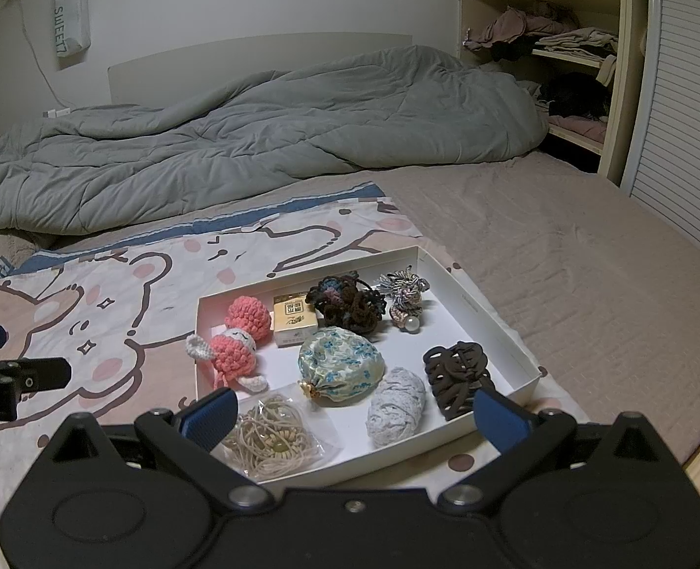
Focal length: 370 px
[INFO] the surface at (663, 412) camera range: 0.304 m
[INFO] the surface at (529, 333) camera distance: 0.449 m
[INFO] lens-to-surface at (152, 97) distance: 1.052 m
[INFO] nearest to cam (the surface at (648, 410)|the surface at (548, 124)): the surface at (648, 410)
